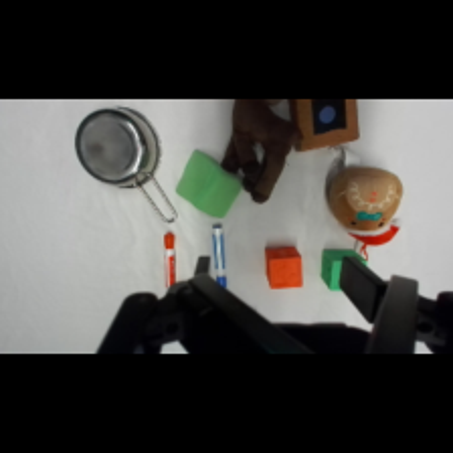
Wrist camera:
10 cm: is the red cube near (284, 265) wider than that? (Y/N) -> N
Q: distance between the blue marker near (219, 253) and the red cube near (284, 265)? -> 11.8 cm
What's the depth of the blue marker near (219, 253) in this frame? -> 45.4 cm
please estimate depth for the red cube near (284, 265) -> 42.3 cm
